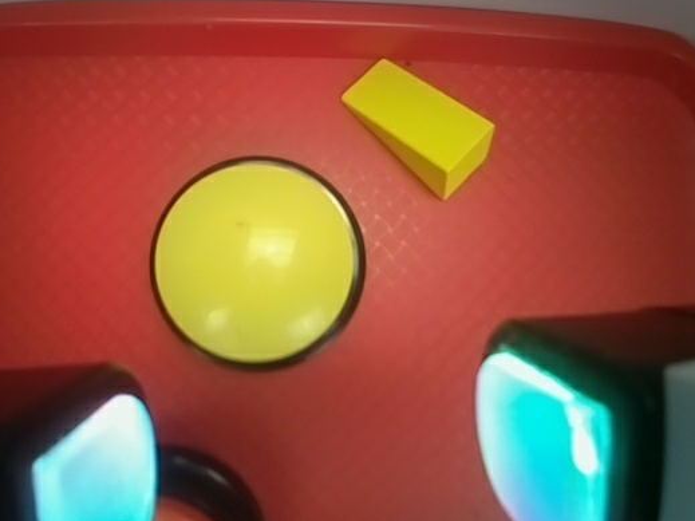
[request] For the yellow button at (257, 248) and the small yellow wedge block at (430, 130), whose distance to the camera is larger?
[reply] the small yellow wedge block
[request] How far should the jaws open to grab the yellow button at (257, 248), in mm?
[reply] 75 mm
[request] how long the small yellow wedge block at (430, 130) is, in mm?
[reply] 64 mm
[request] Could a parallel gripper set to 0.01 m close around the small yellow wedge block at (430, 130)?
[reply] no
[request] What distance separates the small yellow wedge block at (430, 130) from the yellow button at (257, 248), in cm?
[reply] 8.7 cm
